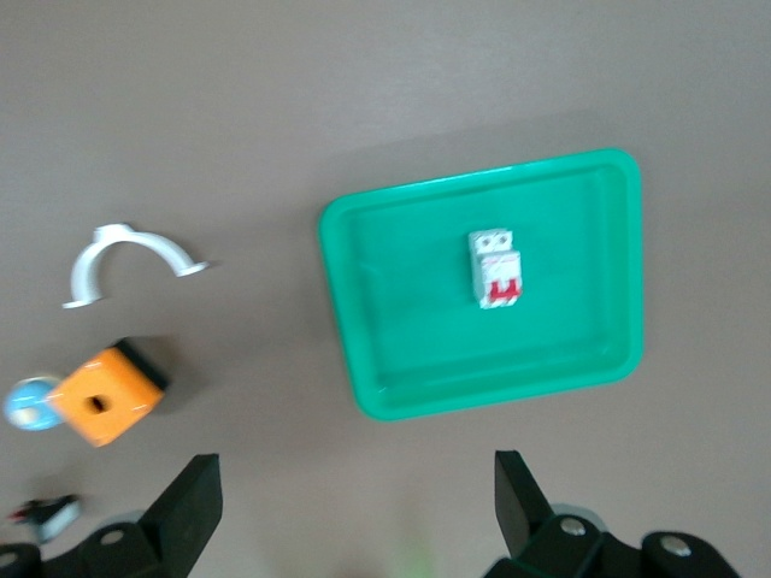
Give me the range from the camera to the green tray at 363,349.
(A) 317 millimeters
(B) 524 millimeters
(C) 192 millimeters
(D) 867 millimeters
B
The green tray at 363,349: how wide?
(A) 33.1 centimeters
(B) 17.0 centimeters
A
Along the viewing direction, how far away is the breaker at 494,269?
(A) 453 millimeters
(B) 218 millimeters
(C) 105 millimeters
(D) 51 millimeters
A
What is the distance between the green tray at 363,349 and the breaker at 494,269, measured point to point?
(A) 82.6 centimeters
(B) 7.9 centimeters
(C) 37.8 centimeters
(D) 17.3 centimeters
D
